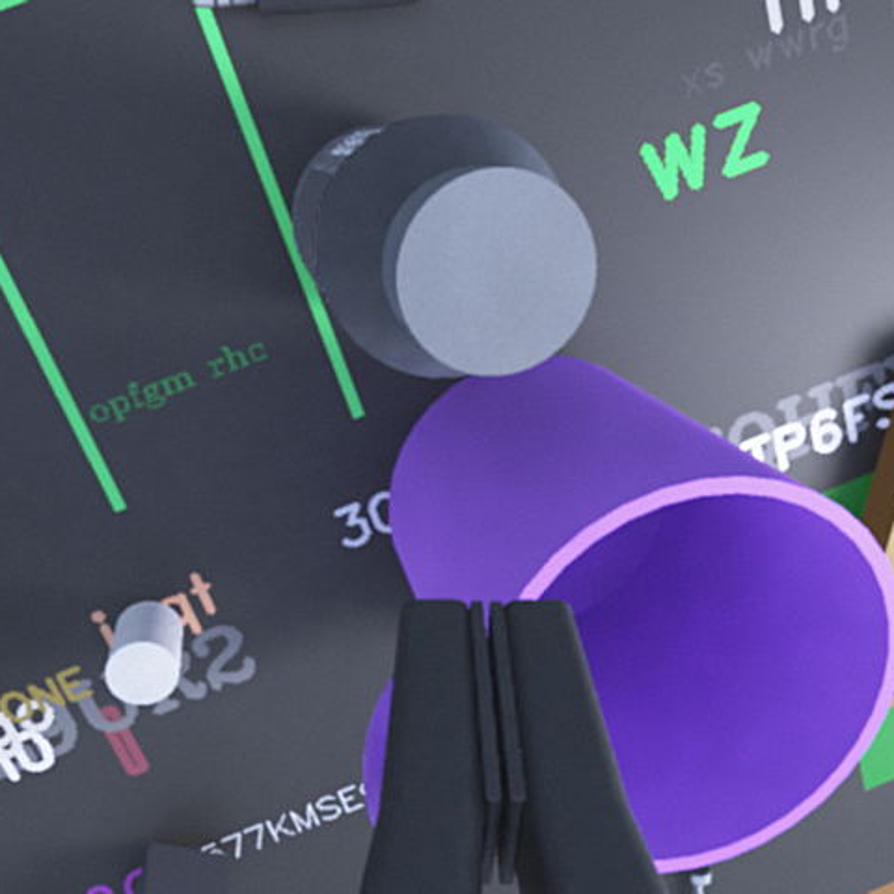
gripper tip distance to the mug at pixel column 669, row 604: 15.2 centimeters
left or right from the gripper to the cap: left
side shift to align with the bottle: left: 0.4 centimeters
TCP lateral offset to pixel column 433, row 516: left: 0.3 centimeters
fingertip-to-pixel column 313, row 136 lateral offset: left: 3.2 centimeters
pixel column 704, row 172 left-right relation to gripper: right
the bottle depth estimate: 13.0 centimeters
